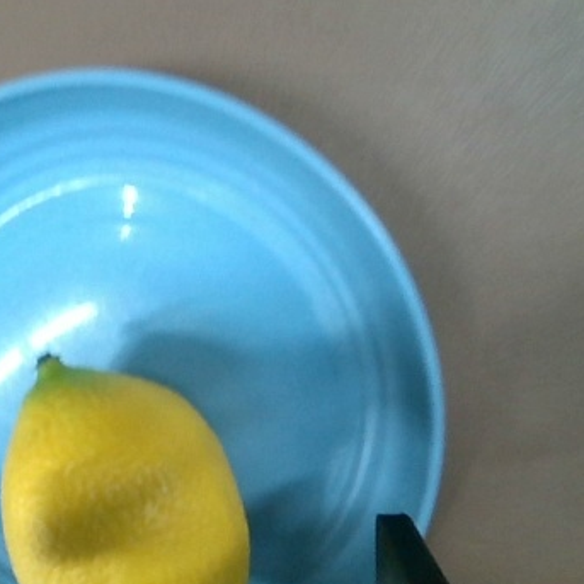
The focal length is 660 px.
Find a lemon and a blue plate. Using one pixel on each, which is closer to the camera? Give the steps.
Lemon: pixel (123, 520), depth ≈ 15.5 cm
Blue plate: pixel (191, 217), depth ≈ 19.6 cm
Comparison: 15.5 < 19.6
Closer to the camera: lemon
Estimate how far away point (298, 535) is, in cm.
20.4
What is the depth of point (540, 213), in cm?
18.8
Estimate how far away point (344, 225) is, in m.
0.18
